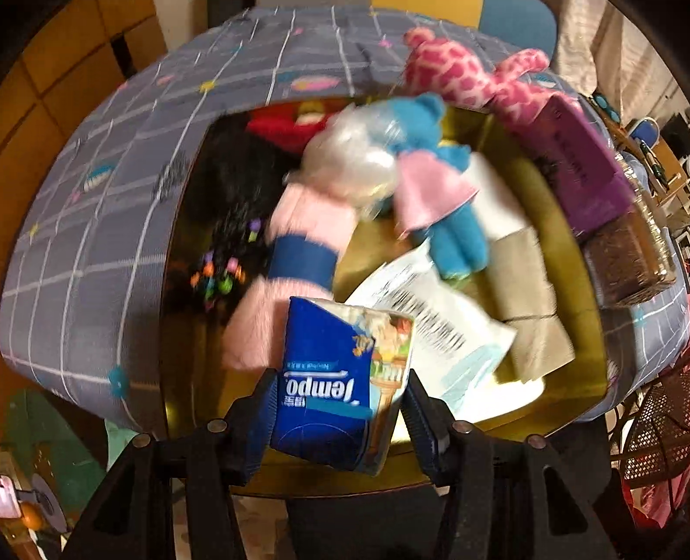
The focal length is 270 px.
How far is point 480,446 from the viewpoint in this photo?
6.2 cm

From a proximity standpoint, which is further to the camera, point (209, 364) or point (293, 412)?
point (209, 364)

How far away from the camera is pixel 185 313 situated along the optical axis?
14.0 cm

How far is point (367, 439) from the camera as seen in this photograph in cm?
9.1

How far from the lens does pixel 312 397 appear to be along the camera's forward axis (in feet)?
0.32

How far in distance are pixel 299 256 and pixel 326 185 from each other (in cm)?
5.1

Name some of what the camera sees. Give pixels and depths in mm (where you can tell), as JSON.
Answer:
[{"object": "open gold box", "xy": [576, 368]}, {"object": "pink spotted plush", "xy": [467, 72]}, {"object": "blue Tempo tissue pack", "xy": [341, 381], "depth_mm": 98}, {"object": "blue teddy", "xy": [437, 172], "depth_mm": 170}, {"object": "purple box", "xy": [581, 168]}, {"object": "ornate lid", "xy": [629, 259]}]

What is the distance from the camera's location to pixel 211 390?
146mm

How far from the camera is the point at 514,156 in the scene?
196 mm

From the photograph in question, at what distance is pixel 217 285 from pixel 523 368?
7.93 inches

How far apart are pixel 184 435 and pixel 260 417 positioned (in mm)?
78

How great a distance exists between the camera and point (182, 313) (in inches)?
5.44

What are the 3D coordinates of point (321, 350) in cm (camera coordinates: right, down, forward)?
(-0.9, 2.8, 10.2)

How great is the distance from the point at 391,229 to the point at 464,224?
0.06 meters

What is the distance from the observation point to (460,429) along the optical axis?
0.233 feet

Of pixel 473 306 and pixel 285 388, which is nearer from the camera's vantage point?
pixel 285 388

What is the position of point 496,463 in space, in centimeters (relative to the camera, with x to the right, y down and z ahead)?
(4.9, 5.7, 6.0)

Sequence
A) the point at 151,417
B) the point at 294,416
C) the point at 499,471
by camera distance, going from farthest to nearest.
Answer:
the point at 151,417, the point at 294,416, the point at 499,471
